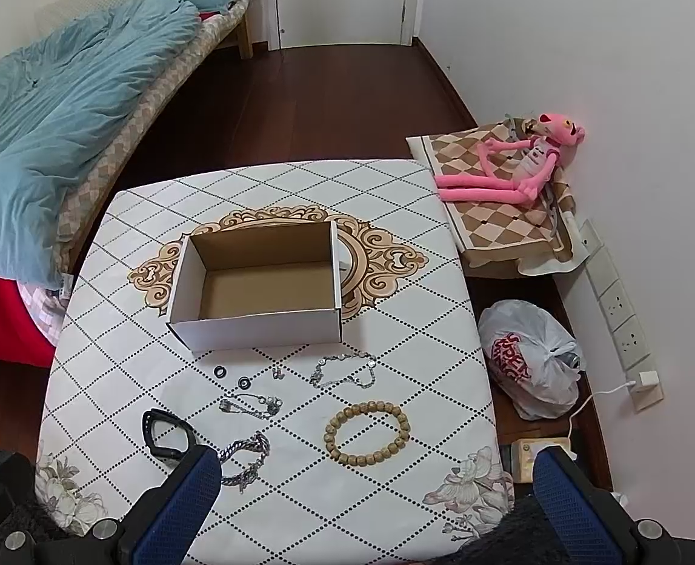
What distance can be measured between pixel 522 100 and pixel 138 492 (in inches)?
50.73

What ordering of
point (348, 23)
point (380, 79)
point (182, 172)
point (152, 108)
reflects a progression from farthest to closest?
point (348, 23) > point (380, 79) > point (182, 172) > point (152, 108)

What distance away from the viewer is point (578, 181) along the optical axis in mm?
755

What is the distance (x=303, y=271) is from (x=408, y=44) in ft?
7.821

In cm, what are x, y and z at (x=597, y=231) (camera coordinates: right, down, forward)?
(55.5, -13.7, 70.5)

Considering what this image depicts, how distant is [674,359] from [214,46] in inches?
71.99

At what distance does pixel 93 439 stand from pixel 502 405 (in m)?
0.809

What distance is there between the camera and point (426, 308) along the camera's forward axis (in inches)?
17.13

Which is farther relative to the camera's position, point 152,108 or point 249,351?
point 152,108

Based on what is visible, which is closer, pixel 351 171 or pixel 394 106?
pixel 351 171

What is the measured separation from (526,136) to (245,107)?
1283 mm

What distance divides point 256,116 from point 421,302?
145.9cm

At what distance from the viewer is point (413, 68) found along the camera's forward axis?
1894 mm

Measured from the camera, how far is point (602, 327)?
2.267 ft

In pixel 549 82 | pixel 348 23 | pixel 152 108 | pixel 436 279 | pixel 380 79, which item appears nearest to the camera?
pixel 436 279

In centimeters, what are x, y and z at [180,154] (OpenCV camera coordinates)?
(-70.5, -56.1, 140.9)

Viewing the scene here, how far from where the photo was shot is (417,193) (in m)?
0.555

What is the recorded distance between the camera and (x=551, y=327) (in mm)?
736

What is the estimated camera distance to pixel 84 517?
283 mm

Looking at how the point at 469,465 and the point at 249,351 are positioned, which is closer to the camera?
the point at 469,465

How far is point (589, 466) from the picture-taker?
64.9 centimetres

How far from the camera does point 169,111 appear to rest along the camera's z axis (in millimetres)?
1670

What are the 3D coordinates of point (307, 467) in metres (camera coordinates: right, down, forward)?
(-0.042, 0.177, 0.331)
